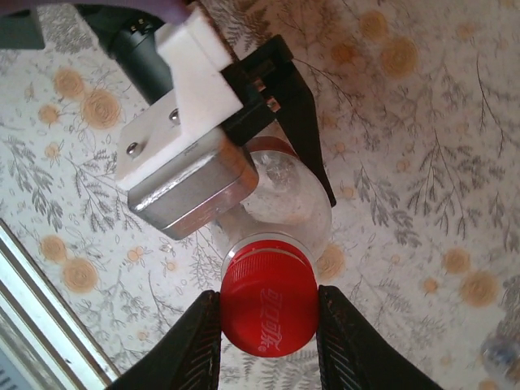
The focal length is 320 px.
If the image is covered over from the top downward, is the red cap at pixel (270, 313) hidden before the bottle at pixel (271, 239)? No
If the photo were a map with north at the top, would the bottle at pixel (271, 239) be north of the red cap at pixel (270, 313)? Yes
